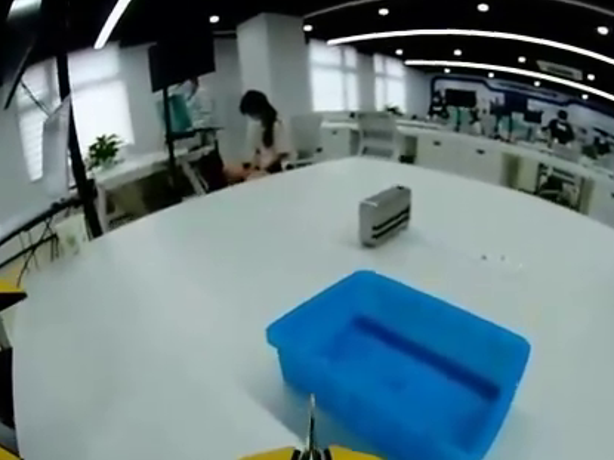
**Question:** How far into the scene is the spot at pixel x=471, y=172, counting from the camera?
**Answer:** About 233 centimetres.

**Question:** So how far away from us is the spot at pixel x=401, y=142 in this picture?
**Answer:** 285 centimetres.

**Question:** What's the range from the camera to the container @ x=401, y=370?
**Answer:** I'd estimate 23 centimetres.

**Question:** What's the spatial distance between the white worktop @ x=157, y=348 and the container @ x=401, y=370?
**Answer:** They're about 23 centimetres apart.

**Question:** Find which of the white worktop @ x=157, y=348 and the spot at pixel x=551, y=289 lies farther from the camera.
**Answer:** Probably the spot at pixel x=551, y=289.

